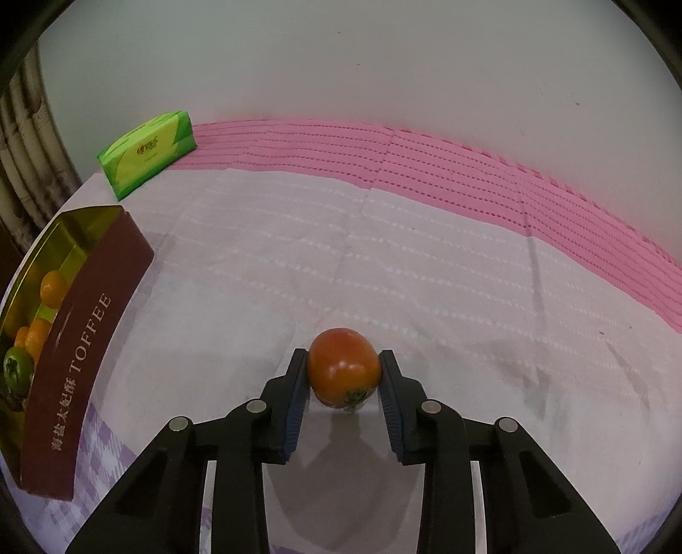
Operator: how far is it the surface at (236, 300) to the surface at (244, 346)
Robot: 3.2 cm
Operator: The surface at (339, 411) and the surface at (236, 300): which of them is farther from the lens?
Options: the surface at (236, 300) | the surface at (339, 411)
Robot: the surface at (236, 300)
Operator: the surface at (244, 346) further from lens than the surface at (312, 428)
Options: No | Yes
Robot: Yes
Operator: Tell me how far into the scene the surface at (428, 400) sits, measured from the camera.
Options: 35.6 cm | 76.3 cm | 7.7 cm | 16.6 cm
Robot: 7.7 cm
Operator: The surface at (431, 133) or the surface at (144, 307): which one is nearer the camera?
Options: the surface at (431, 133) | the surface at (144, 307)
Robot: the surface at (144, 307)
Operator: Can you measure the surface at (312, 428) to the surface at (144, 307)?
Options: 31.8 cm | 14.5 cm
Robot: 14.5 cm
